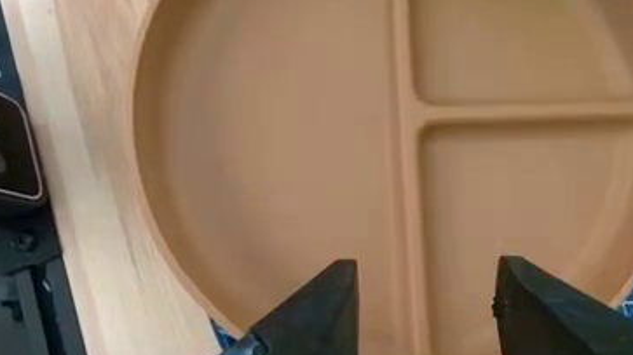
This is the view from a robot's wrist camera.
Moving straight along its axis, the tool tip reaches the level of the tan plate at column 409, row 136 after 8.7 centimeters.
